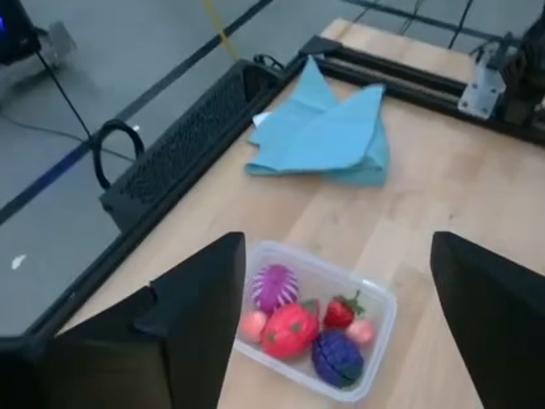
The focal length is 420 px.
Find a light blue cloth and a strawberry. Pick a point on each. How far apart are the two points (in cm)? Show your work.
Light blue cloth: pixel (321, 136), depth ≈ 62.4 cm
Strawberry: pixel (345, 308), depth ≈ 44.8 cm
Offset across the image ≈ 20.4 cm
Depth offset = 62.4 − 44.8 = 17.6 cm
Total distance = √(offset across the image² + depth offset²) = √(20.4² + 17.6²) = 26.9 cm
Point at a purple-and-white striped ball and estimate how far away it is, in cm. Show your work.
Position in the image: (276, 282)
Edge pixels: (253, 298), (295, 275)
Apparent span = √((295 − 253)² + (298 − 275)²) = 48 px
Actual span ≈ 5.2 cm
Distance = focal length × actual span / apparent span = 420 × 5.2 / 48 = 45.5 cm
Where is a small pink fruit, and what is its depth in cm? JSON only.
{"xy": [253, 319], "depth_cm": 44.2}
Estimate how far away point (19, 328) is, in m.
1.365
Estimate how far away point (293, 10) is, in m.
2.566
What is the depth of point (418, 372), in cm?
43.2
